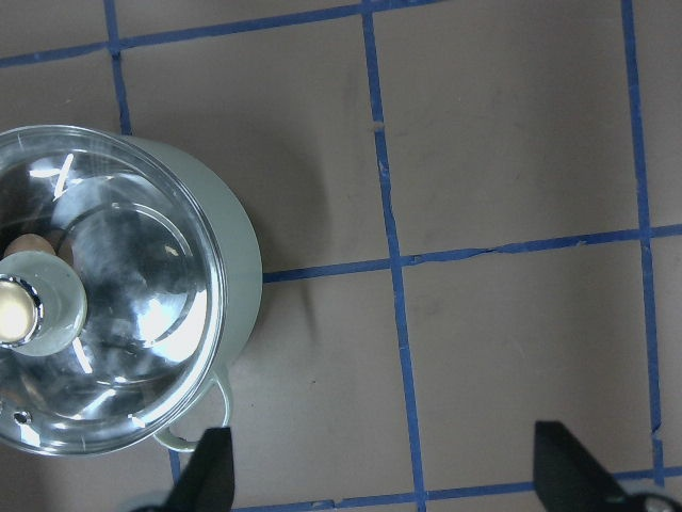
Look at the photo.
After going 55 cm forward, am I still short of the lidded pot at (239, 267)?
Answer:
No
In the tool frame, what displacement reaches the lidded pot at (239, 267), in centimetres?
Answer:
Left 9.7 cm, up 2.7 cm, forward 24.1 cm
